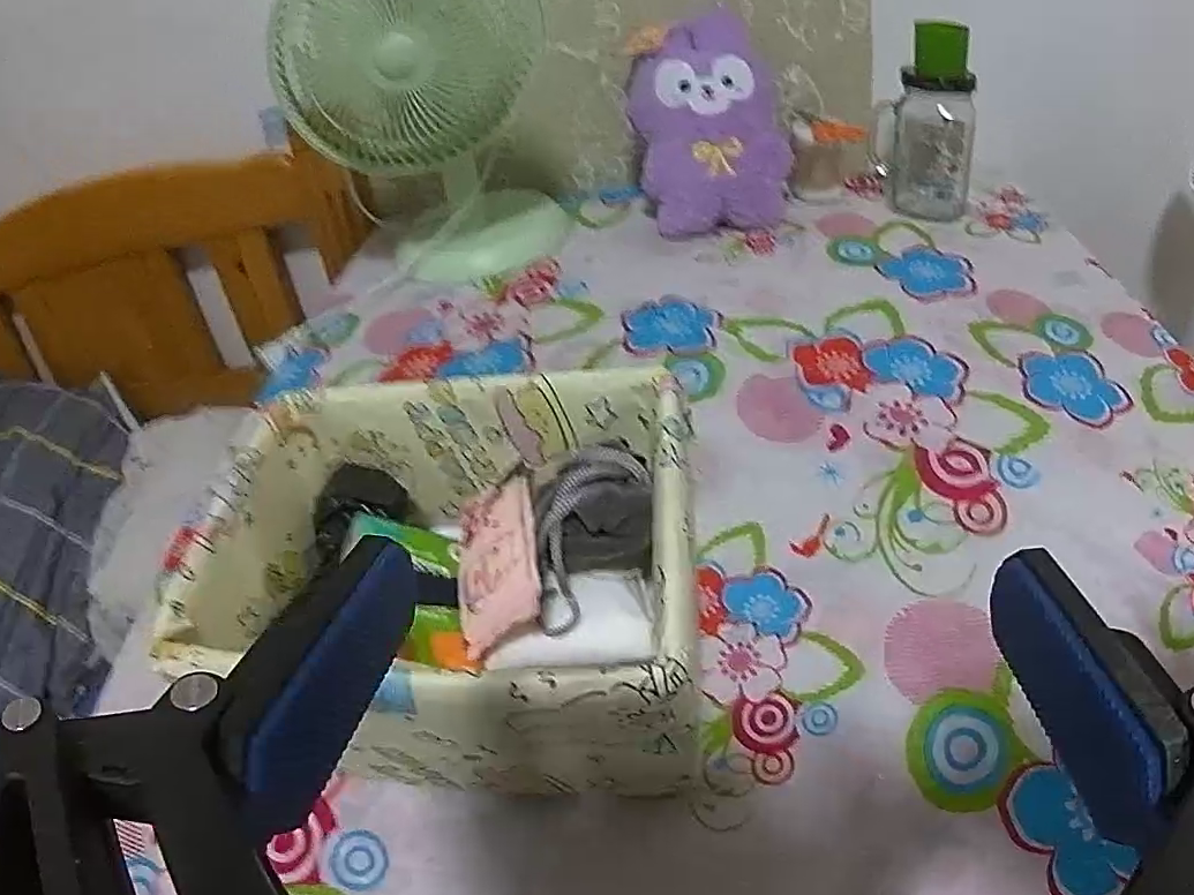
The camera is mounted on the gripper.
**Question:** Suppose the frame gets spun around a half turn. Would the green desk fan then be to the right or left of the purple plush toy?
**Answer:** right

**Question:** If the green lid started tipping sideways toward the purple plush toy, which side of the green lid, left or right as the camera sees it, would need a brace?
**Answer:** left

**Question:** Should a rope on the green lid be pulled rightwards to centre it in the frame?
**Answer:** no

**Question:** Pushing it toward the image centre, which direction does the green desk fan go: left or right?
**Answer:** right

